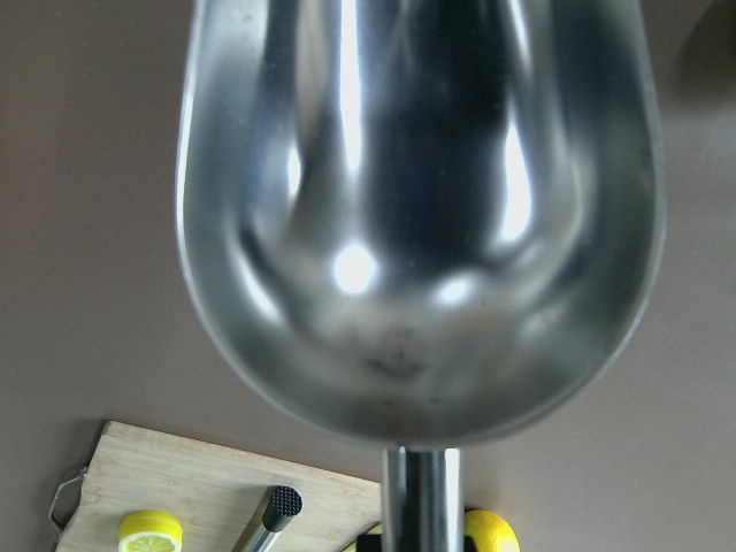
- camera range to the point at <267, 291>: 97 mm
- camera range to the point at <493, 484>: 577 mm
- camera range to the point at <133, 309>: 412 mm
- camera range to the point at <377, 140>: 94 mm
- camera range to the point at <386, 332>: 91 mm
